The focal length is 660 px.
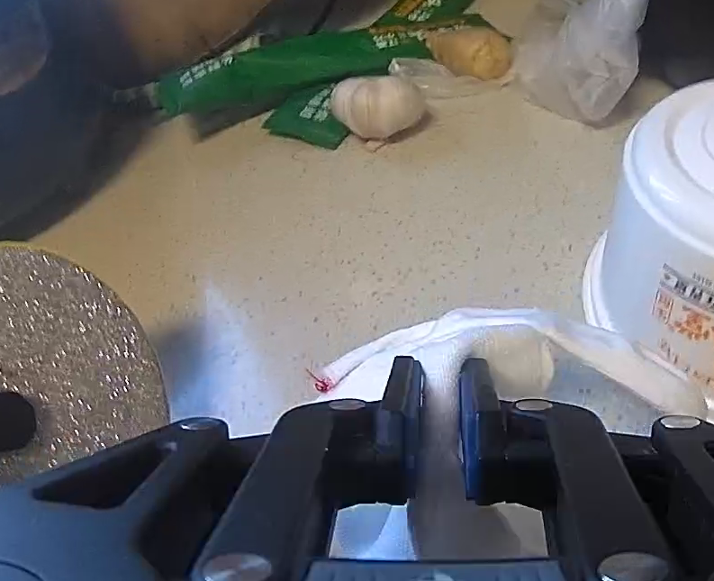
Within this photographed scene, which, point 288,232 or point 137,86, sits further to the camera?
point 137,86

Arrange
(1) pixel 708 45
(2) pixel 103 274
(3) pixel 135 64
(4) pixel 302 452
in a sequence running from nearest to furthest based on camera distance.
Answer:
(4) pixel 302 452
(1) pixel 708 45
(2) pixel 103 274
(3) pixel 135 64

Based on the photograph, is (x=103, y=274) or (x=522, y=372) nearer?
(x=522, y=372)

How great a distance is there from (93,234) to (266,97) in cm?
14.5

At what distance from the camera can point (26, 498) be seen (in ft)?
0.232

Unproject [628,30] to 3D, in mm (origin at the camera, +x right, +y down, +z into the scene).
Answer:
(137, -131, 303)

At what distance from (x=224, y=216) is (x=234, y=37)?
0.172 metres

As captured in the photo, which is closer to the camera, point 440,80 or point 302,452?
point 302,452

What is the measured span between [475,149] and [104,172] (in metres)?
0.256

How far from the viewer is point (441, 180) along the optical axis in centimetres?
35.5

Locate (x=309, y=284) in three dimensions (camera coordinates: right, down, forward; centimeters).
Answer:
(-2.3, -0.3, 32.1)

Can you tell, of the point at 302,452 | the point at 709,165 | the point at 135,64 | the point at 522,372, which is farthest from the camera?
the point at 135,64

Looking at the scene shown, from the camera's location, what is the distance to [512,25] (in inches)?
18.55

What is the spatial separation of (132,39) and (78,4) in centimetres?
9.6

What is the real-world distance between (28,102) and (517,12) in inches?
14.39

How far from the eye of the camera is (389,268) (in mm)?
317

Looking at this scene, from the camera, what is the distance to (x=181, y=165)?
0.427 m

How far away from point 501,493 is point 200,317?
0.248m

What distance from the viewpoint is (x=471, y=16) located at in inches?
19.17

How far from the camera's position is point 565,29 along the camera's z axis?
0.346 m

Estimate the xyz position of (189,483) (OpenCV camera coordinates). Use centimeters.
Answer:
(-2.2, 2.5, 8.2)

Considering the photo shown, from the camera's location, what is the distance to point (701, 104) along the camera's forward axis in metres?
0.228

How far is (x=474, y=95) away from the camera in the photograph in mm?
409
